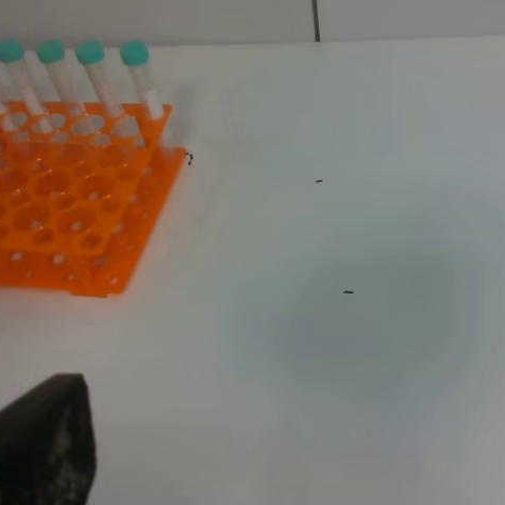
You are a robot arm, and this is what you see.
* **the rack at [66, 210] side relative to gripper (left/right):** Left
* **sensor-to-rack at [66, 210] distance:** 48.3 centimeters
